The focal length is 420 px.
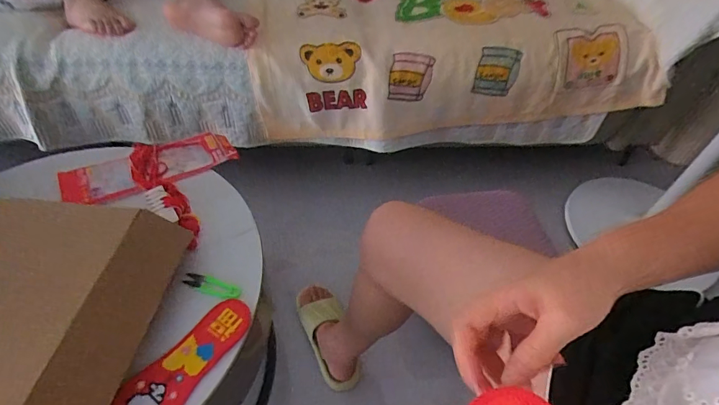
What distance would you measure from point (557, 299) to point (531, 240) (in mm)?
726

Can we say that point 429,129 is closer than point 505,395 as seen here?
No

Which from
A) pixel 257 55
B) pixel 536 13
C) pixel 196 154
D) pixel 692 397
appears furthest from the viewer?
pixel 536 13

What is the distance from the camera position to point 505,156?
48.74 inches

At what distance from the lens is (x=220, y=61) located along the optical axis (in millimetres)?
882

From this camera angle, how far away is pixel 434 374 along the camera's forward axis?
104.6cm

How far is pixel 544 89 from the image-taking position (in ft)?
3.216

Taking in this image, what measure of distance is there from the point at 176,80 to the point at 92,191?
31.2 centimetres

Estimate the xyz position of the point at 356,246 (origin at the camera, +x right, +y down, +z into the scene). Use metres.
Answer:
(-0.009, 0.140, 1.316)

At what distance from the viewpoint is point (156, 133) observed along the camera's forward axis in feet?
3.236

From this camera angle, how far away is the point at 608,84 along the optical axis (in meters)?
0.976

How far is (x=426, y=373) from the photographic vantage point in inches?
41.02

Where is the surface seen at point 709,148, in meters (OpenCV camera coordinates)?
(0.760, -0.117, 0.906)

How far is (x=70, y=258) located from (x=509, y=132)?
94.2 centimetres

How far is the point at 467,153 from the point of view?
3.995ft

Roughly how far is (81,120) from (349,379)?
0.813m

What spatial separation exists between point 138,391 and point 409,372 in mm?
687

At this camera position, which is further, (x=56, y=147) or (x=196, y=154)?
(x=56, y=147)

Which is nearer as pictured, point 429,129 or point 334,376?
point 334,376

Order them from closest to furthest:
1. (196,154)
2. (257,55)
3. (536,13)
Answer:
(196,154) < (257,55) < (536,13)

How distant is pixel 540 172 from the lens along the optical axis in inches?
50.13

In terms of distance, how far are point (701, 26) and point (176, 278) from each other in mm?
1111

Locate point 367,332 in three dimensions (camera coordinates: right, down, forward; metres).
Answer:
(0.013, 0.210, 0.676)
